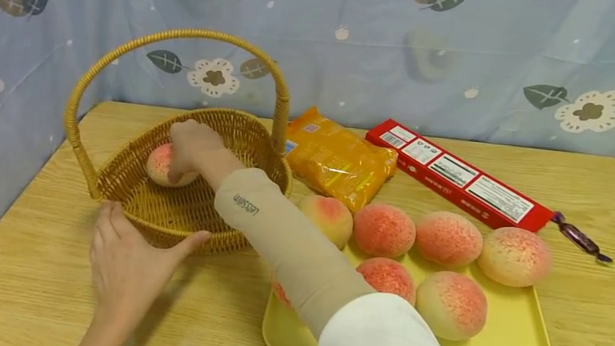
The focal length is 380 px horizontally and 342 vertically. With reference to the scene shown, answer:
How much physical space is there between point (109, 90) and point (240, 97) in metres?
0.259

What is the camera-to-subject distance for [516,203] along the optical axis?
0.578 m

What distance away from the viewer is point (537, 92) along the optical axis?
24.92 inches

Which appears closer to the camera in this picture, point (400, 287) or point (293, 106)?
point (400, 287)

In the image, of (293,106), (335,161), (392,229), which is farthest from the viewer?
(293,106)

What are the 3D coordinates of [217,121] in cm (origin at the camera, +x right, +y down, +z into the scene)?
(-14.5, -9.2, 59.3)

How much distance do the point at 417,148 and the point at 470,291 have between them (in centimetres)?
26.8

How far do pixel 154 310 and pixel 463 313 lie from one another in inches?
13.12

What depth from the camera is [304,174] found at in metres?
0.592

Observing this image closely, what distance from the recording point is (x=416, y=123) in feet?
2.302

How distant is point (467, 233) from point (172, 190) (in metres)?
0.407

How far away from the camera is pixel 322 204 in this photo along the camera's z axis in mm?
489

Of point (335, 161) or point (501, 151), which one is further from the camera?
point (501, 151)

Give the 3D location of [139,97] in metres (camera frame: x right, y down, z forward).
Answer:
(-0.324, -0.160, 0.693)

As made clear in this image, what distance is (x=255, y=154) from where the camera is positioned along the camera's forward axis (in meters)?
0.612

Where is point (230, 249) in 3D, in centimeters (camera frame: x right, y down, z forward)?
(-10.3, 11.3, 50.9)

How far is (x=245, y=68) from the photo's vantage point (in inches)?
25.01

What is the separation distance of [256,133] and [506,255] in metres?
0.366

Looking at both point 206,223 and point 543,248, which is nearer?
point 543,248

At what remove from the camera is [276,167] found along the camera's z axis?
53.8cm

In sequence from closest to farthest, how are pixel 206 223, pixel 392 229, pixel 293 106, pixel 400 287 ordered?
pixel 400 287 < pixel 392 229 < pixel 206 223 < pixel 293 106

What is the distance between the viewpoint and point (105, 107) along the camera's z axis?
681 mm

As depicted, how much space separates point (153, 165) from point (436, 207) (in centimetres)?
41.8
